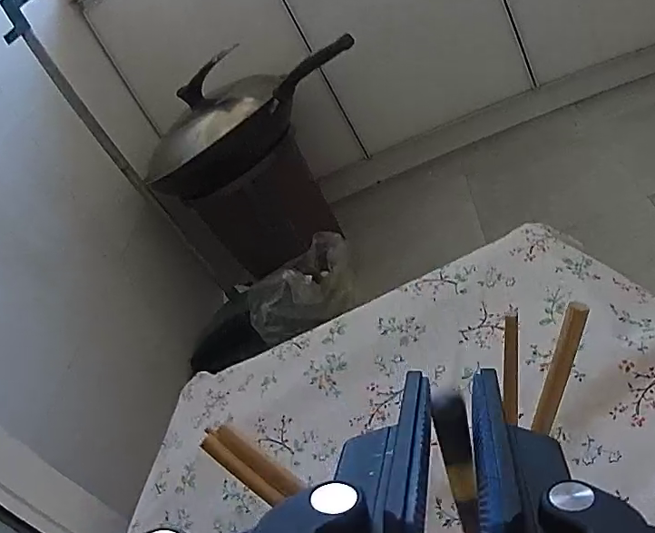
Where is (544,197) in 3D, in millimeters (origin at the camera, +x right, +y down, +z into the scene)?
(405, -131, 991)

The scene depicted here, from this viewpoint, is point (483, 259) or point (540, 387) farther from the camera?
point (483, 259)

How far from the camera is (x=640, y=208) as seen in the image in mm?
838

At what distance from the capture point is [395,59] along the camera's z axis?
1.107m

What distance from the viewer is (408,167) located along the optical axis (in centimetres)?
127.6

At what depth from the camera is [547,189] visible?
3.287 feet

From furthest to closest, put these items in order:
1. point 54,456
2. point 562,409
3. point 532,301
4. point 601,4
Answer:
point 601,4 > point 54,456 > point 532,301 > point 562,409

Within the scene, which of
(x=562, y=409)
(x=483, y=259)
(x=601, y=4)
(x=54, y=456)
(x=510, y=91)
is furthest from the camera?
(x=510, y=91)

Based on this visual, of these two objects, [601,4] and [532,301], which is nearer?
[532,301]

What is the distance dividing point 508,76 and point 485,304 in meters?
0.808

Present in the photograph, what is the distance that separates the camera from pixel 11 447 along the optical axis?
507mm

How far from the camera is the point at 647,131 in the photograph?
0.970 m

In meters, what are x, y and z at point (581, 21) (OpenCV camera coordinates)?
(0.520, -0.527, 1.018)

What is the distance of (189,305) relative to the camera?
1.127 m

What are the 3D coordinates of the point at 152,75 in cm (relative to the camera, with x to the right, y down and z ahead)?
(-39.7, -40.5, 113.9)

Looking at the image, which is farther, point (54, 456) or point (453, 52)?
point (453, 52)

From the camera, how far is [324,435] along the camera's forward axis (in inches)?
18.86

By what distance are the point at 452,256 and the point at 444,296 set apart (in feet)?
1.657

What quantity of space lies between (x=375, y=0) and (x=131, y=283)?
2.343 feet

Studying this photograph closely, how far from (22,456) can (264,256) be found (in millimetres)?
653

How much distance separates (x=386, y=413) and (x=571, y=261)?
0.221 m

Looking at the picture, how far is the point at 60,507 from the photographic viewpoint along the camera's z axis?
0.527 meters

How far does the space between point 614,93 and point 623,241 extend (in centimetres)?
50.9
